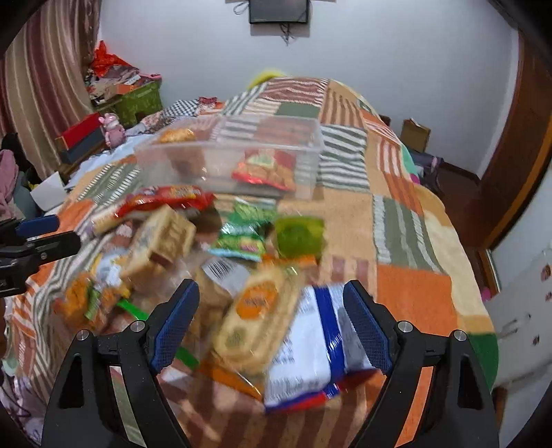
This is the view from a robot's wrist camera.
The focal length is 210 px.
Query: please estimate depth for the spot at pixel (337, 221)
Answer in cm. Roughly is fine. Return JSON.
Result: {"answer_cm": 24}
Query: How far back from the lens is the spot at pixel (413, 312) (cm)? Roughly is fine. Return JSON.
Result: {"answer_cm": 16}
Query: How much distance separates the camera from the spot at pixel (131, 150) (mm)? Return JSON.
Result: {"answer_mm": 727}
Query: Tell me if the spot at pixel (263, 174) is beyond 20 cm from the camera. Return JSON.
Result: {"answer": true}
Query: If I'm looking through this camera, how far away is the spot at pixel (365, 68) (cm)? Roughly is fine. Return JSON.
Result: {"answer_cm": 109}
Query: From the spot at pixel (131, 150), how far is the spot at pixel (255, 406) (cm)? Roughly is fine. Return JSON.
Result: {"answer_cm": 97}
